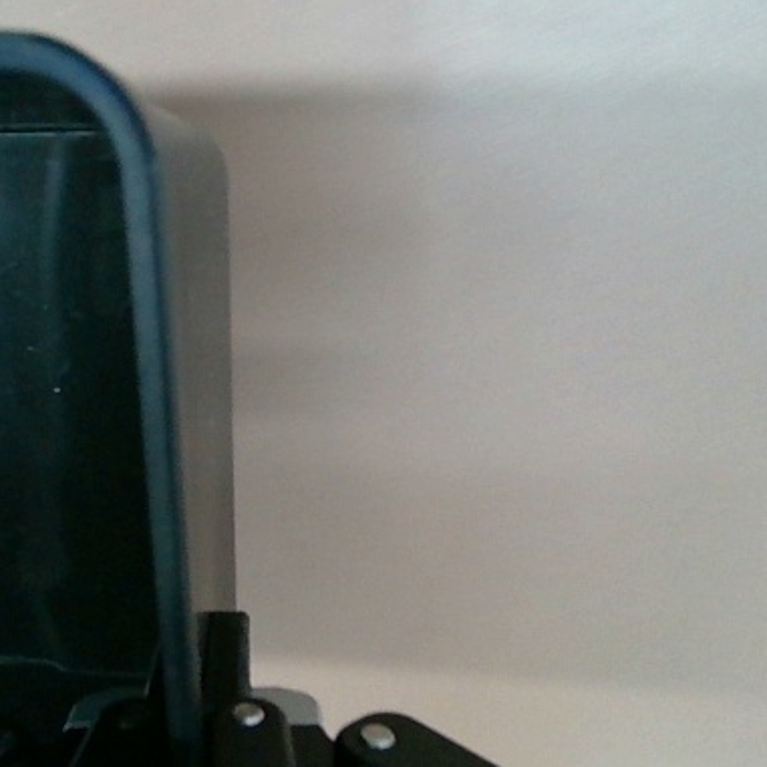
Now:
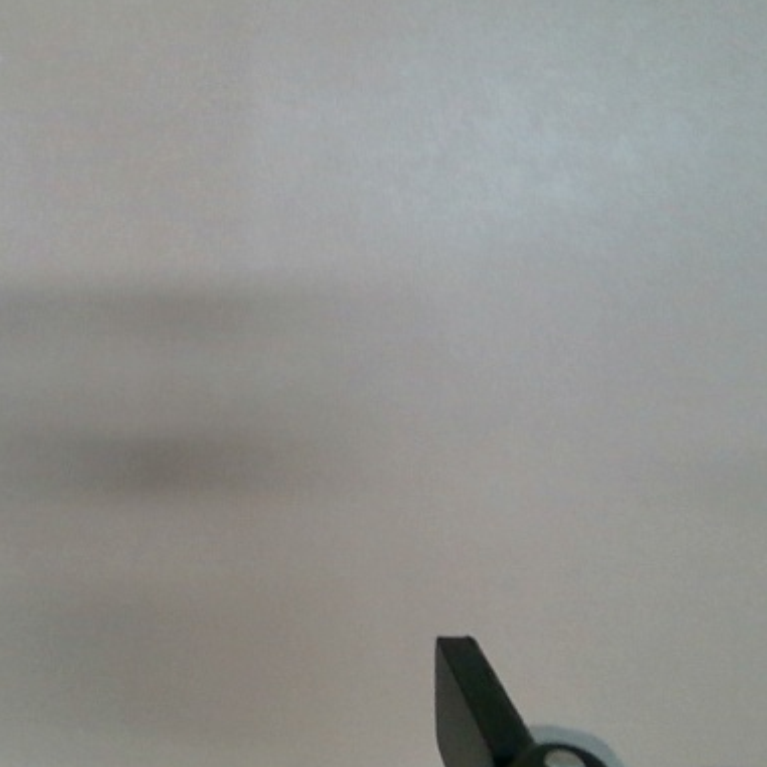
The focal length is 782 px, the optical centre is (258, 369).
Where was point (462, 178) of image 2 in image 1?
[752, 173]
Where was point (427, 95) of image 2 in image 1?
[711, 50]
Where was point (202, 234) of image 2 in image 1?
[362, 259]
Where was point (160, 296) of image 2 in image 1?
[304, 341]
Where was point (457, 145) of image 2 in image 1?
[751, 125]
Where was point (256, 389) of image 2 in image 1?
[434, 456]
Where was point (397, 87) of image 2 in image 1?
[664, 39]
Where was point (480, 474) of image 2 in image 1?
[733, 560]
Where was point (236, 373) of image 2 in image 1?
[407, 437]
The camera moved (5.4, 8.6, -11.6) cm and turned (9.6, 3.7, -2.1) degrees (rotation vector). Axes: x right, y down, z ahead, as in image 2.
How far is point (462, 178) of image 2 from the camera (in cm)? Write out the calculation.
In image 1: (752, 173)
Lens distortion: small
Without the rotation = (752, 173) rotated by (-9.6, -3.7, 2.1) degrees = (677, 329)
Disparity in x = 677 − 462 = 215 px
Pixels from centre = 677 − 258 = 419 px
Depth = (focal length × move right − pixels from centre × move ahead) ÷ disparity = (782 × 5.4 − 419 × (-11.6)) ÷ 215 = (4222.8 − (-4860.4)) ÷ 215 = 9083.2 ÷ 215 = 42.2 cm
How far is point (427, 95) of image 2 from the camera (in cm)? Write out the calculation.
In image 1: (711, 50)
Lens distortion: small
Without the rotation = (711, 50) rotated by (-9.6, -3.7, 2.1) degrees = (634, 216)
Disparity in x = 634 − 427 = 207 px
Pixels from centre = 634 − 258 = 376 px
Depth = (focal length × move right − pixels from centre × move ahead) ÷ disparity = (782 × 5.4 − 376 × (-11.6)) ÷ 207 = (4222.8 − (-4361.6)) ÷ 207 = 8584.4 ÷ 207 = 41.5 cm
